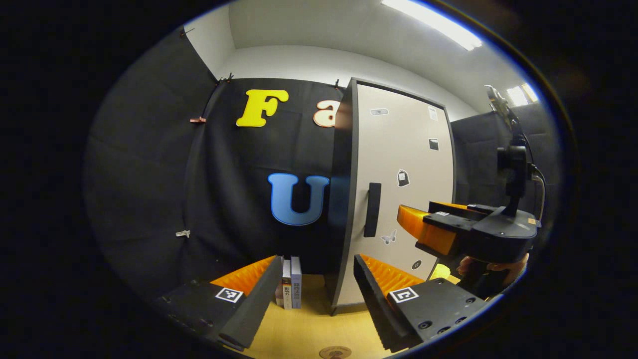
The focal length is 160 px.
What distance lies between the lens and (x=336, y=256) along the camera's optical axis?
0.441 meters

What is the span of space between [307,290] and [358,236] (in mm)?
528

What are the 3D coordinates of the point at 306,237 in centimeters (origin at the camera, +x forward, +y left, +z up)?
(81.1, 5.9, -33.9)

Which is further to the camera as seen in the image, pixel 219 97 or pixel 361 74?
pixel 361 74

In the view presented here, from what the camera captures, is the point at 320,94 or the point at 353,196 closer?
the point at 353,196

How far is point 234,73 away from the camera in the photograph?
2.687 feet

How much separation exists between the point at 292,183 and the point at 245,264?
64.2cm

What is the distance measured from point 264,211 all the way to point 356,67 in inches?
60.83

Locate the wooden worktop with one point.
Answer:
(303, 329)

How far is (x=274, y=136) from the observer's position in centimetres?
83.0

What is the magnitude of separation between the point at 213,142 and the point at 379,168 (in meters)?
0.836

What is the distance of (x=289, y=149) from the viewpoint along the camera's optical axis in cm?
84.2

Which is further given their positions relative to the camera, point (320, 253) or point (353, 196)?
point (320, 253)

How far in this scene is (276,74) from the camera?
2.948 feet

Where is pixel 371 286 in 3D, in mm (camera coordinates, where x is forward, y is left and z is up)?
(82, -37, -81)

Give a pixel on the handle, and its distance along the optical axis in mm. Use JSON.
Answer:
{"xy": [372, 209], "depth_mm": 355}

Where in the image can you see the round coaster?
(335,353)

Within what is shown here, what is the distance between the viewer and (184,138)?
0.596 m

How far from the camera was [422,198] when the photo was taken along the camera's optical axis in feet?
1.276

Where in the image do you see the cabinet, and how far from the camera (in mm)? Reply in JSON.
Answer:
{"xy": [394, 189], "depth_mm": 385}

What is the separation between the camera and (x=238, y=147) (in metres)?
0.792
